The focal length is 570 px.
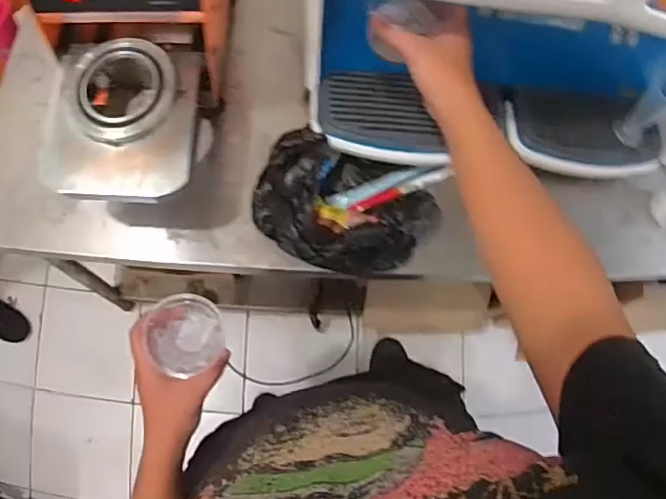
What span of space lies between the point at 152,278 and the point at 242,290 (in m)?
0.233

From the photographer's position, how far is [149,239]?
2.463 ft

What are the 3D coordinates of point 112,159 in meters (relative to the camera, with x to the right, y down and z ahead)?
(-0.249, -0.096, 0.596)

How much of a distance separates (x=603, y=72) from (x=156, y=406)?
0.663 meters

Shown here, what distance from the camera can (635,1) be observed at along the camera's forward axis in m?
0.426

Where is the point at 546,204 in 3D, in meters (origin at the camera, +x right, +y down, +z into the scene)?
(0.180, -0.035, 0.452)

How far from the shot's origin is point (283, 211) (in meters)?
0.701

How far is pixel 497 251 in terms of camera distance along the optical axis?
461mm

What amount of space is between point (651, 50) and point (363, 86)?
1.279 feet

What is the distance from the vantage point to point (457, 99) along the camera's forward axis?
496 mm

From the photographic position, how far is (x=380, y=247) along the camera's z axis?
0.721 metres

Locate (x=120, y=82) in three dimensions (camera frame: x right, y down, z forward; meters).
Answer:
(-0.292, -0.222, 0.707)

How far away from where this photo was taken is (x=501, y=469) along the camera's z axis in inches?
10.24

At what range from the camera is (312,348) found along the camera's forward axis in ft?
5.066

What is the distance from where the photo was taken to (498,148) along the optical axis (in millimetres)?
475
